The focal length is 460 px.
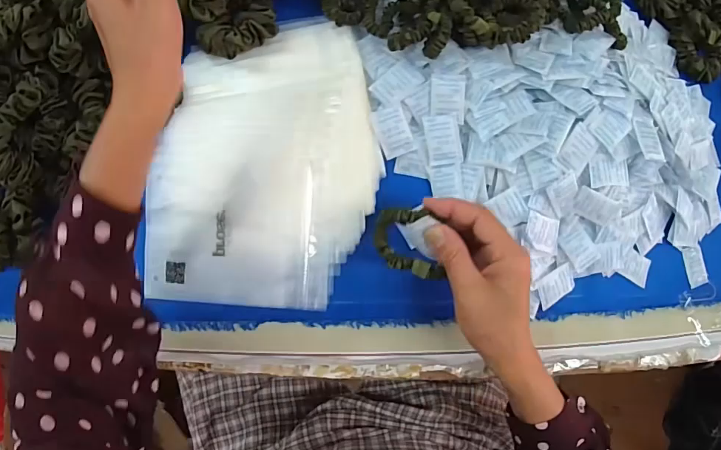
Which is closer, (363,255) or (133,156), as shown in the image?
(133,156)

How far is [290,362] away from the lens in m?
0.408

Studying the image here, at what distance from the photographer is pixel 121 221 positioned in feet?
0.879

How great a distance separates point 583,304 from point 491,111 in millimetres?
216

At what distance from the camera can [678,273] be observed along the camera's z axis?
0.435 m

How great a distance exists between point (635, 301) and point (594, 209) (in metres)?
0.123

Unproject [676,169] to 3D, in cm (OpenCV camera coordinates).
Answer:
(35.3, -7.0, 41.5)

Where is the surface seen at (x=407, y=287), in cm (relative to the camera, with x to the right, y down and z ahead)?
(4.4, 5.8, 42.0)

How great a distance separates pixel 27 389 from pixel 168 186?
0.235m

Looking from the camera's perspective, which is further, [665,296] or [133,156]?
[665,296]

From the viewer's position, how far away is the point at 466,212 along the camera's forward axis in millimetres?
341

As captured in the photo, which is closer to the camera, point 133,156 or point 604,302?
point 133,156

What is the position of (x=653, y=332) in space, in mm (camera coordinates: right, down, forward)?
(326, 110, 415)

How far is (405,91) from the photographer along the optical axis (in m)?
0.431

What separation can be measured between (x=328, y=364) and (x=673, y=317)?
393 millimetres

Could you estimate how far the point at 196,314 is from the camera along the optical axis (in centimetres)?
41.2

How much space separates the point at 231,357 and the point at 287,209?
15.2 centimetres

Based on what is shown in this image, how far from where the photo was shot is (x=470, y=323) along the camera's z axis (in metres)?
0.329

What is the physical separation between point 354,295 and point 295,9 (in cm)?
31.1

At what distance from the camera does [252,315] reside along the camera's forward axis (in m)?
0.413

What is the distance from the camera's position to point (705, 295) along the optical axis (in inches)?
16.88
